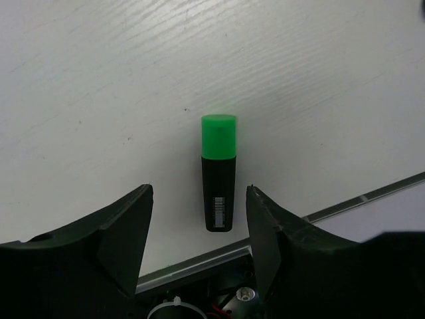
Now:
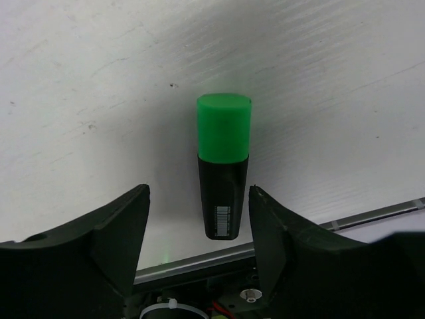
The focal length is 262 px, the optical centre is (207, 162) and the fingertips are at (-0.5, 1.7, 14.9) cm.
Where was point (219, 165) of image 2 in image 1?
[216, 160]
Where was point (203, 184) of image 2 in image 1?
[205, 179]
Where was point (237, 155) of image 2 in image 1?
[228, 153]
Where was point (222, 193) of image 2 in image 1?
[219, 186]
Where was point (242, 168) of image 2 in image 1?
[232, 164]
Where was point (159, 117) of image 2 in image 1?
[176, 132]
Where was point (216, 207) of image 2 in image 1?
[214, 198]
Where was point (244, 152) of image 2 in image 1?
[233, 152]
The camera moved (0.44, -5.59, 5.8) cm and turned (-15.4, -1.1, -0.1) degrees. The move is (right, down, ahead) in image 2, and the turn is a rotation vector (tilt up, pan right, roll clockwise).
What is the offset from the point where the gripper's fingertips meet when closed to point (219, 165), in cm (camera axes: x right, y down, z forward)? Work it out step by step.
In image 1: (216, 160)
Lens distortion: small
With the camera's turn undone = (216, 160) rotated by (15.4, 1.1, 0.1) degrees = (222, 88)
Disparity in y = 88 - 165 = -77 px
Pixels from centre = 88 - 162 = -74 px
Depth = (focal length * move down - pixels from centre * move ahead) / disparity = (262 * (-5.59) - (-74) * 5.8) / (-77) = (-1464.58 - (-429.2)) / (-77) = -1035.38 / (-77) = 13.4 cm
Right of the camera = (x - centre x) * depth / focal length = (219 - 207) * 13.4 / 262 = 0.6 cm
Down from the camera = (y - centre y) * depth / focal length = (165 - 162) * 13.4 / 262 = 0.2 cm
Offset = (right, down, depth) - fingertips = (0.6, 0.2, 13.4) - (-0.5, 1.7, 14.9) = (1.1, -1.5, -1.5) cm
If I closed now, would that point be between the fingertips? no
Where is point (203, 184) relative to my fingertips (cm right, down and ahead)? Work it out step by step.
In image 1: (205, 179)
Lens distortion: small
With the camera's turn undone = (205, 179) rotated by (15.4, 1.1, 0.1) degrees = (210, 108)
Disparity in y = 108 - 184 = -76 px
Pixels from centre = 108 - 162 = -54 px
Depth = (focal length * move down - pixels from centre * move ahead) / disparity = (262 * (-5.59) - (-54) * 5.8) / (-76) = (-1464.58 - (-313.2)) / (-76) = -1151.38 / (-76) = 15.1 cm
Right of the camera = (x - centre x) * depth / focal length = (203 - 207) * 15.1 / 262 = -0.2 cm
Down from the camera = (y - centre y) * depth / focal length = (184 - 162) * 15.1 / 262 = 1.3 cm
Offset = (right, down, depth) - fingertips = (-0.2, 1.3, 15.1) - (-0.5, 1.7, 14.9) = (0.3, -0.4, 0.2) cm
If I closed now, would that point be between the fingertips? yes
